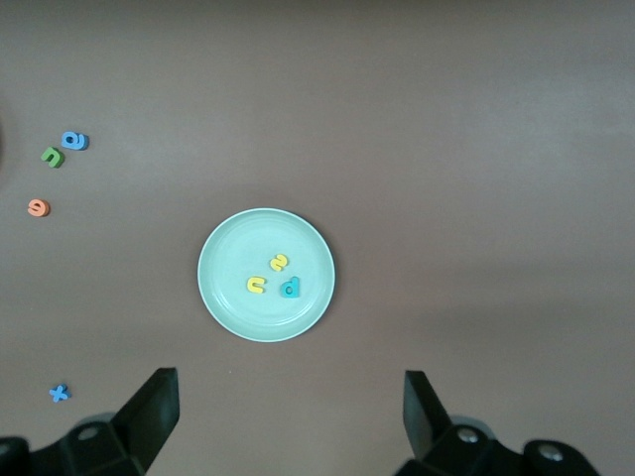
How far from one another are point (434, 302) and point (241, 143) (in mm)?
372

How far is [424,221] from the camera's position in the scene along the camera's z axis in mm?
566

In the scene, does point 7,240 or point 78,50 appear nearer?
point 78,50

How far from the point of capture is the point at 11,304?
1.968 ft

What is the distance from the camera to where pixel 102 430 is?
104mm

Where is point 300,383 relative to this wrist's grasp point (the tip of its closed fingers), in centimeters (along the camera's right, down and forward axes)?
(-2.0, 16.7, 43.9)

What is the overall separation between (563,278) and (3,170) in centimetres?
85.7

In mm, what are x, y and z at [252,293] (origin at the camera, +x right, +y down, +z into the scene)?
(-102, 81, 581)

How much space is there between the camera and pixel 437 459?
9.3 cm

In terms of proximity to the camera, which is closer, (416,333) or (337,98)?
(337,98)

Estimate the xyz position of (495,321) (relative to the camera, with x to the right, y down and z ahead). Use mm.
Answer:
(267, 125, 582)

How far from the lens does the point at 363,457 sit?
0.616m

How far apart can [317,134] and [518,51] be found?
30.3 centimetres

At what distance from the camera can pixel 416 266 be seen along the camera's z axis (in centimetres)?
57.4

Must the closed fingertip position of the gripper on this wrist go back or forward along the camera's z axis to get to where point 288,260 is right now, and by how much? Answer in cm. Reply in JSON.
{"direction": "forward", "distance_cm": 40.9}

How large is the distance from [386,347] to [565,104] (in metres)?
0.437

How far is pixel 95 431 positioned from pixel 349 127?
0.507m

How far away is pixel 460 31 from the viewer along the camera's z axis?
53.1 cm

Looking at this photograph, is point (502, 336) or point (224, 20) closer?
point (224, 20)

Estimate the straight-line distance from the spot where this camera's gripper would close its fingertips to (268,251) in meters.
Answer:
0.416

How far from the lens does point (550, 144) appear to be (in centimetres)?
54.7

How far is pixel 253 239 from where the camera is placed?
570 mm

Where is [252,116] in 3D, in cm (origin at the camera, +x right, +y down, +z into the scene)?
(-9.7, -17.8, 55.3)

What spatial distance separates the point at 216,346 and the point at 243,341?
0.043 metres

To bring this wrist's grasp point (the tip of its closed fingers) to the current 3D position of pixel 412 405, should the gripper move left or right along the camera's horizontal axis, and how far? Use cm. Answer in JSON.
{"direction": "right", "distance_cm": 4.3}
